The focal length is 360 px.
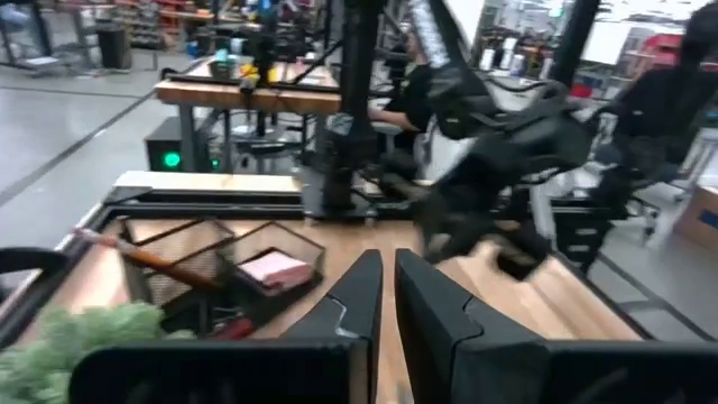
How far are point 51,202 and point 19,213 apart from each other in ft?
0.508

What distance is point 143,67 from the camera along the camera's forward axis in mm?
5276

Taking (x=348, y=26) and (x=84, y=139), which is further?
(x=84, y=139)

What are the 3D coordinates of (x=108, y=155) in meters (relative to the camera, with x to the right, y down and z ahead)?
(-1.949, -0.381, 2.770)

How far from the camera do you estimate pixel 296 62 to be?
216.8 cm

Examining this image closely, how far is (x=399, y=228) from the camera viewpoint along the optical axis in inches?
25.59

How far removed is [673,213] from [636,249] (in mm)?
985

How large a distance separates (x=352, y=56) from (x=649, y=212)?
352.5 cm

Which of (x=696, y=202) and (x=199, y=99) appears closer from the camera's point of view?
(x=199, y=99)

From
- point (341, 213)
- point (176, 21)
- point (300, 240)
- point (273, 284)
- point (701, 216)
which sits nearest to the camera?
point (273, 284)

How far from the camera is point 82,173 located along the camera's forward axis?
8.108 ft

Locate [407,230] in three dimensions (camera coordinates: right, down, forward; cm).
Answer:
(8.2, 4.5, 64.5)

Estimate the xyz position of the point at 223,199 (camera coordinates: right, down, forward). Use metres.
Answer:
(-0.243, -0.010, 0.640)

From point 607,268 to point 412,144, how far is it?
2337mm

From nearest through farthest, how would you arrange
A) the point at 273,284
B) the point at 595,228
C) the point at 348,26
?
the point at 273,284
the point at 348,26
the point at 595,228

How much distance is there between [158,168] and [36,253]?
169.0cm

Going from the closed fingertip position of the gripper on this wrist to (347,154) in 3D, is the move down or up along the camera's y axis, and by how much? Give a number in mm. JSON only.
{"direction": "up", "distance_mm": 99}

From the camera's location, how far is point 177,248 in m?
0.518

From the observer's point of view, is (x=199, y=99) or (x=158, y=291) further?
(x=199, y=99)

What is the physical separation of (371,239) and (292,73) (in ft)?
4.994

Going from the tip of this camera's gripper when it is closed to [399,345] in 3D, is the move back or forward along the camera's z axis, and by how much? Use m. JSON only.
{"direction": "forward", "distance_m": 0.308}

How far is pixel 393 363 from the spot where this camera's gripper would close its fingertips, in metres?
0.325

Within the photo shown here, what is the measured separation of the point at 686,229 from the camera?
2.825m

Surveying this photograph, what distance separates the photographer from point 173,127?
2035 mm

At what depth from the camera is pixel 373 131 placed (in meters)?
0.575

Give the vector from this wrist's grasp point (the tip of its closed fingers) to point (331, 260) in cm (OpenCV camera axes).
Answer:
(-5.5, 6.5, 43.5)

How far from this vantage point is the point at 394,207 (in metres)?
0.670
